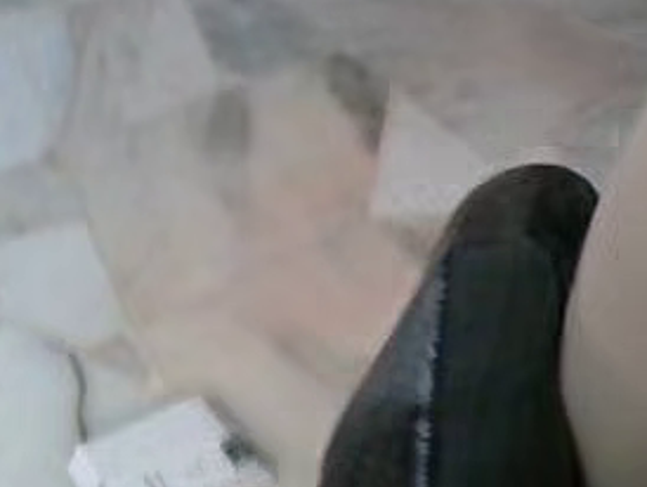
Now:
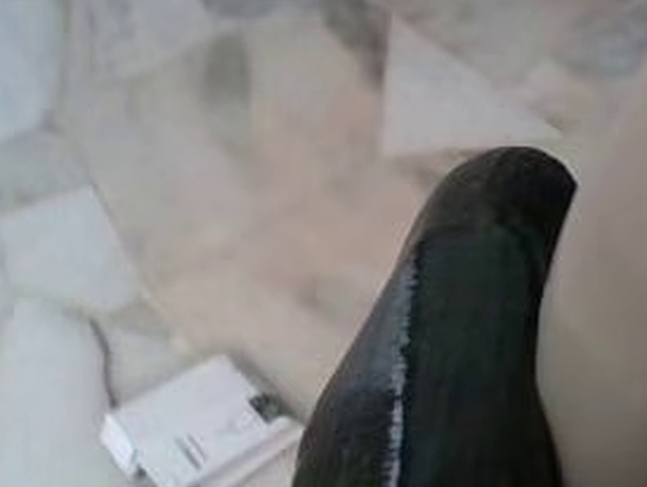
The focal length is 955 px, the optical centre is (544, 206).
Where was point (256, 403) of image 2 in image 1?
[226, 445]
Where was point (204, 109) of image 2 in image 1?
[203, 159]
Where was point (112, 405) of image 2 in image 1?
[82, 438]
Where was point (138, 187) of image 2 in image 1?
[130, 228]
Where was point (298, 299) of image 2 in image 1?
[277, 348]
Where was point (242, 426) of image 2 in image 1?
[209, 468]
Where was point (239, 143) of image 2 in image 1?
[234, 193]
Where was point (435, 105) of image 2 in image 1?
[427, 173]
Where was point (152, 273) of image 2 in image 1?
[136, 311]
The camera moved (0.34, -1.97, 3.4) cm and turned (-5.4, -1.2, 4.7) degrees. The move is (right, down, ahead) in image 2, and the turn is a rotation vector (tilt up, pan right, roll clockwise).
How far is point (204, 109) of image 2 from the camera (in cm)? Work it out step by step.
Same point in image 1: (203, 159)
Lens distortion: small
Without the rotation = (203, 159) rotated by (5.4, 1.2, -4.7) degrees = (216, 96)
Disparity in y = 96 − 109 = -13 px
Pixels from centre = 96 − 206 = -110 px
Depth = (focal length × move down − pixels from centre × move ahead) ÷ disparity = (955 × (-1.97) − (-110) × 3.4) ÷ (-13) = (-1881.35 − (-374)) ÷ (-13) = -1507.35 ÷ (-13) = 115.9 cm
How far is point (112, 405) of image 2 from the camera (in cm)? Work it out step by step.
Same point in image 1: (82, 438)
Lens distortion: small
Without the rotation = (82, 438) rotated by (5.4, 1.2, -4.7) degrees = (131, 378)
Disparity in y = 378 − 405 = -27 px
Pixels from centre = 378 − 206 = 172 px
Depth = (focal length × move down − pixels from centre × move ahead) ÷ disparity = (955 × (-1.97) − 172 × 3.4) ÷ (-27) = (-1881.35 − 584.8) ÷ (-27) = -2466.15 ÷ (-27) = 91.3 cm
